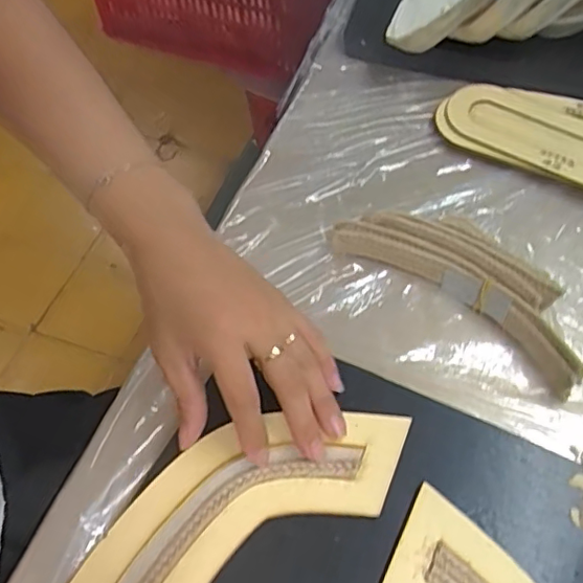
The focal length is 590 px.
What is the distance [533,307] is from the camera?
1.288 ft

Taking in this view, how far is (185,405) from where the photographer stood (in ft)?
1.102

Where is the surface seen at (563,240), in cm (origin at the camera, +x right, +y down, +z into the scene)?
(21.7, -4.1, 46.2)

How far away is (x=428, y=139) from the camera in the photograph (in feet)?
1.705

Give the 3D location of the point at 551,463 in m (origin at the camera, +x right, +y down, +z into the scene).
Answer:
(0.154, 0.102, 0.333)

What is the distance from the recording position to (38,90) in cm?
34.7

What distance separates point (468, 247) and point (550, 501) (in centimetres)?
18.4

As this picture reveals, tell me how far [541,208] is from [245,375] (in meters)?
0.298

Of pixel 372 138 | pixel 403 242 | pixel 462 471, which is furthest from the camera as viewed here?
pixel 372 138

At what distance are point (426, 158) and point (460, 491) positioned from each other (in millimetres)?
292

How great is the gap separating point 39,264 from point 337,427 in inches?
47.09

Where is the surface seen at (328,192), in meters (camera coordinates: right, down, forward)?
(0.030, -0.079, 0.486)

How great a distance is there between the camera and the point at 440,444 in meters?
0.337

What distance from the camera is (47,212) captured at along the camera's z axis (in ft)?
4.640

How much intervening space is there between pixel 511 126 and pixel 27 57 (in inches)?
14.66

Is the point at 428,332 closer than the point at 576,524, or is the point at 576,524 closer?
the point at 576,524

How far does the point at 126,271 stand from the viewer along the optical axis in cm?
135.4

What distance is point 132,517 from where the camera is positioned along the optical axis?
31.9cm

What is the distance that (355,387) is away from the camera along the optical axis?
36.2cm

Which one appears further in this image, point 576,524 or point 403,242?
point 403,242

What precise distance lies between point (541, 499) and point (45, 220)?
1.322m

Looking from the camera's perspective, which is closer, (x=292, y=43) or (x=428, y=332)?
(x=428, y=332)

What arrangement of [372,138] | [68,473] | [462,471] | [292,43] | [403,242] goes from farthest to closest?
[292,43] → [372,138] → [403,242] → [68,473] → [462,471]
